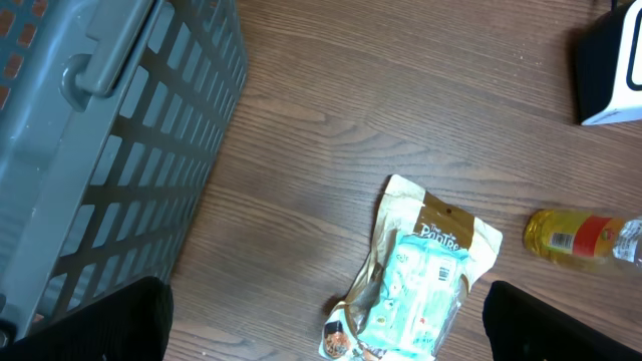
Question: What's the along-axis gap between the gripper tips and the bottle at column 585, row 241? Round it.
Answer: Roughly 7 in.

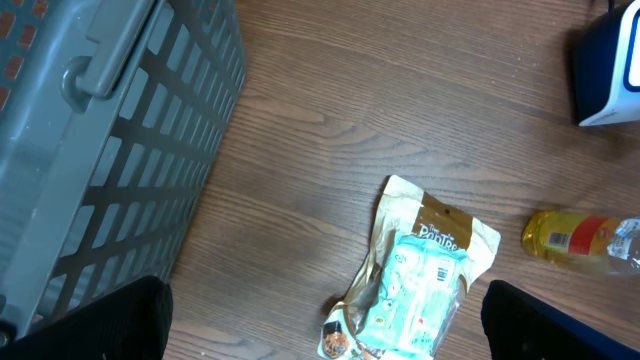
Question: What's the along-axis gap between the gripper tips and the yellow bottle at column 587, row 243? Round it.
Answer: Roughly 7 in.

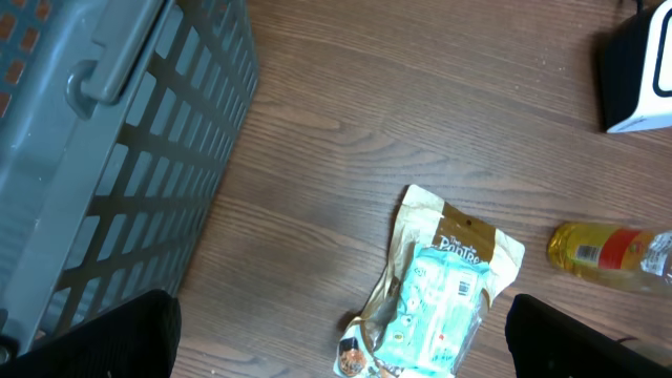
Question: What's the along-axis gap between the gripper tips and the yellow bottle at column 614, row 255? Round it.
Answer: Roughly 7 in.

